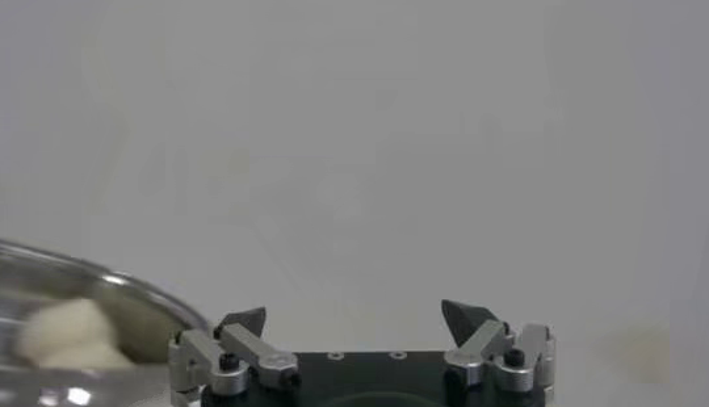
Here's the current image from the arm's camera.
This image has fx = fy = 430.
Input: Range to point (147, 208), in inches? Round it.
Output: 28 in.
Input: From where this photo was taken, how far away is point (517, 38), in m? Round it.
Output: 0.62 m.
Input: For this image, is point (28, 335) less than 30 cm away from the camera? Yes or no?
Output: No.
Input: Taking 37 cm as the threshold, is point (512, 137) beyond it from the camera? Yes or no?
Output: Yes.
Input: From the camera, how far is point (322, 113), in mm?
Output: 673 mm.
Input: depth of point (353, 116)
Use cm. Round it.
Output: 66 cm.
